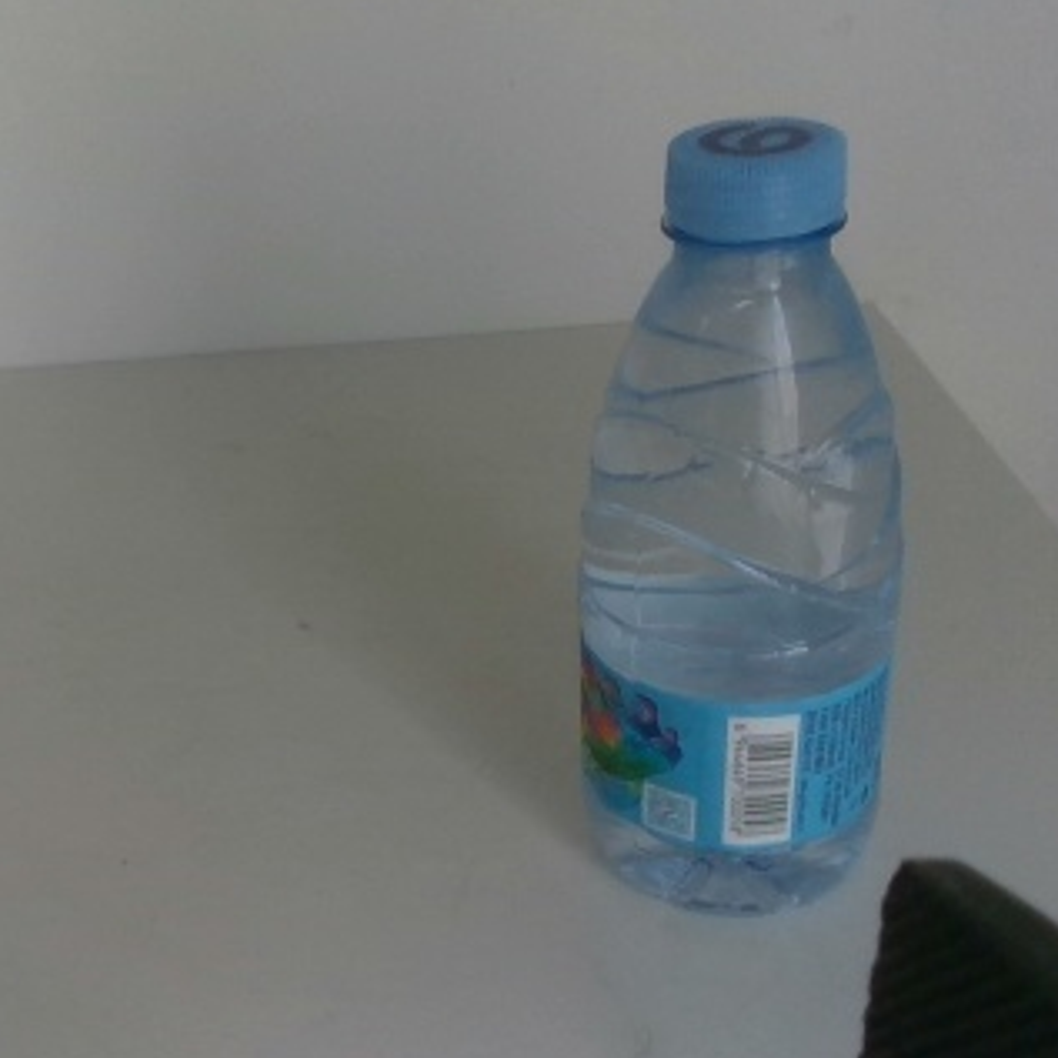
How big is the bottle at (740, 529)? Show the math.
Physical size ≈ 17.0 cm
Edge pixels: (740, 121), (740, 912)
Size in the image = 912 - 121 = 791 px
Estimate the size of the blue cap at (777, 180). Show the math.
Physical size ≈ 3.0 cm
Edge pixels: (669, 180), (842, 180)
Size in the image = 842 - 669 = 173 px
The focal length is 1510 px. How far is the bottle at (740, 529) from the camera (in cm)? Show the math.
Distance = focal length × physical size / size in the image = 1510 × 17.0 / 791 = 32.5 cm
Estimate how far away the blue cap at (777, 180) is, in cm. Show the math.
Distance = focal length × physical size / size in the image = 1510 × 3.0 / 173 = 26.2 cm
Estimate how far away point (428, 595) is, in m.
0.468
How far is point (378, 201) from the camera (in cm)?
60.5
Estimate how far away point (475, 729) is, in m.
0.410
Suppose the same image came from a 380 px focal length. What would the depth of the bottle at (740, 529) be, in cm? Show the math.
Distance = focal length × physical size / size in the image = 380 × 17.0 / 791 = 8.2 cm
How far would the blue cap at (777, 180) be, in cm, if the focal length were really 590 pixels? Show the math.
Distance = focal length × physical size / size in the image = 590 × 3.0 / 173 = 10.2 cm
